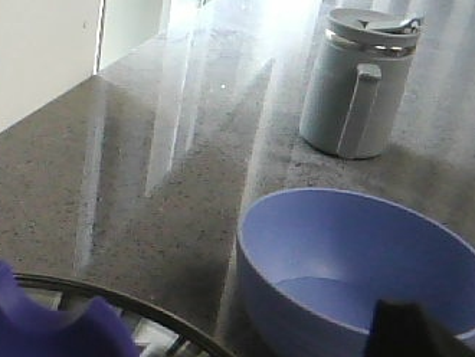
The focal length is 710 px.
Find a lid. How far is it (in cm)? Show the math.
Pixel: (367, 28)
Edges: (329, 22), (419, 34)
Apparent span = √((419 − 329)² + (34 − 22)²) = 91 px
True span ≈ 7.9 cm
Distance from the camera = focal length × true span ÷ apparent span = 710 × 7.9 ÷ 91 = 61.6 cm
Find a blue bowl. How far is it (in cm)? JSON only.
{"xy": [320, 252], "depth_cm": 47.7}
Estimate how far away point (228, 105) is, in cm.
75.5
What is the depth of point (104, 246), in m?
0.50
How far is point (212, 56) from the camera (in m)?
0.89
